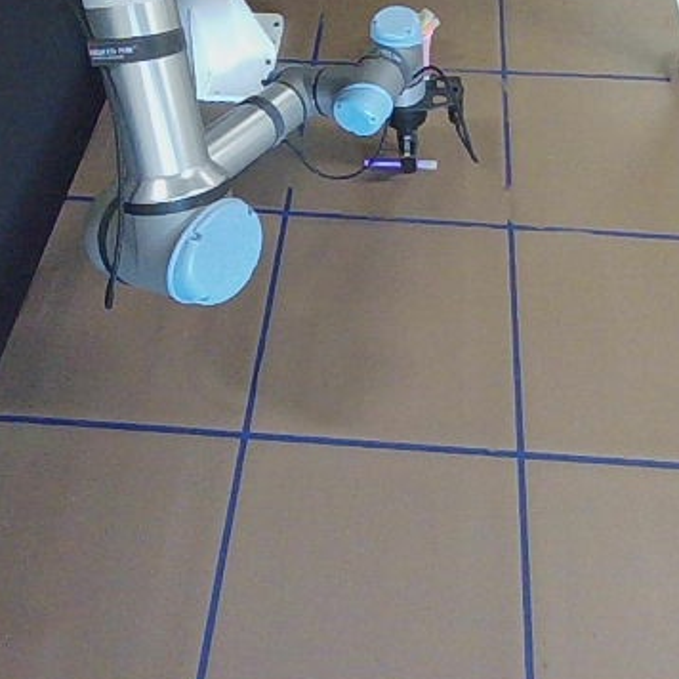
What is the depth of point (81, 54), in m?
0.663
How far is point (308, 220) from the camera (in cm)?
124.7
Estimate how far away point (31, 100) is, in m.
1.312
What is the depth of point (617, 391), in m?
1.062
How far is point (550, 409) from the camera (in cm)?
104.7
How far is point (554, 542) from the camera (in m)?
0.939
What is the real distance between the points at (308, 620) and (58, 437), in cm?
44.5
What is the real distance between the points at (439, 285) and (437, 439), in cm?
26.1
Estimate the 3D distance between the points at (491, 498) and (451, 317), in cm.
28.7
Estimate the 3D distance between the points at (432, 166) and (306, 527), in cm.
66.6
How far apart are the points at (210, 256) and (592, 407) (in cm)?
63.6
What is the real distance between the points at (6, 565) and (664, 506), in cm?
88.4
